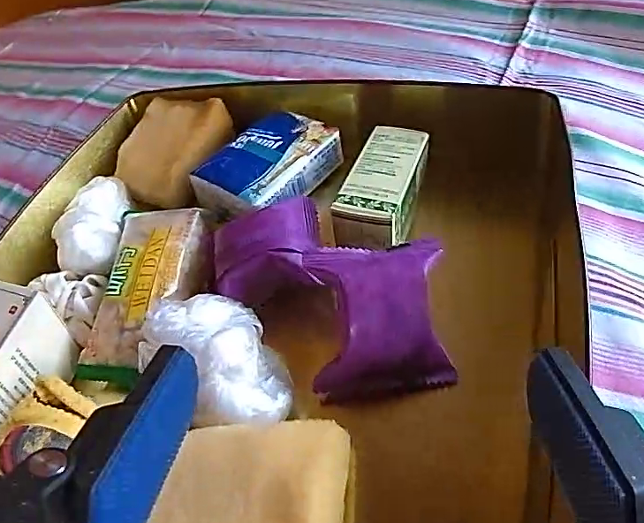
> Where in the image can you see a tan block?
[176, 151]
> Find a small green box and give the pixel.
[383, 186]
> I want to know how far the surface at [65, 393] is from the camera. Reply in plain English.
I'd say 0.193 metres.
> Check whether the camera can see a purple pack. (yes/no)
Yes.
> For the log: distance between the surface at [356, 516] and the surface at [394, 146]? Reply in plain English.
Somewhere around 0.176 metres.
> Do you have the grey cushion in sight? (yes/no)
No.
